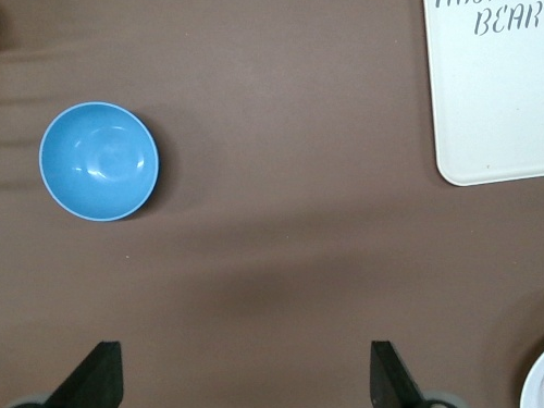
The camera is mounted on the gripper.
The point at (453, 382) appears at a camera distance of 567 millimetres.
Measured in 3D, the distance from the point at (532, 393) to the point at (387, 233) is 283 millimetres.
The distance from the camera to the point at (342, 79) comes out to 506 millimetres.
The distance from the camera to the point at (387, 233) is 535 millimetres.
Measured point to point, the point at (435, 257) and the point at (7, 133) are 561 millimetres apart.
From the point at (453, 382) to the point at (435, 387) it is 24 millimetres.
